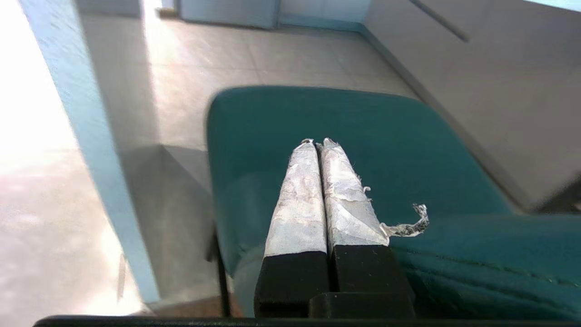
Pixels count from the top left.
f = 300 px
<question>Tell me which of point 394,80 and point 202,303 is more distant from the lens.</question>
<answer>Between point 394,80 and point 202,303, the more distant from the lens is point 394,80.</answer>
<question>Give the depth of point 456,29 relative to the camera.</question>
<answer>Seen from the camera, point 456,29 lies at a depth of 1.47 metres.</answer>
<question>Say the depth of point 449,56.</question>
<answer>The camera's distance to point 449,56 comes out to 1.53 metres.</answer>
<question>What's the range from the camera to point 61,287?</question>
<answer>Measured from the camera, point 61,287 is 0.76 metres away.</answer>
<question>Is point 435,62 or is point 401,77 the farther one from the camera?</question>
<answer>Looking at point 435,62 and point 401,77, the one further back is point 401,77.</answer>
<question>Judging from the image, how far is point 456,29 from point 202,303?</question>
<answer>The Euclidean distance from point 456,29 to point 202,303 measures 1.66 metres.</answer>
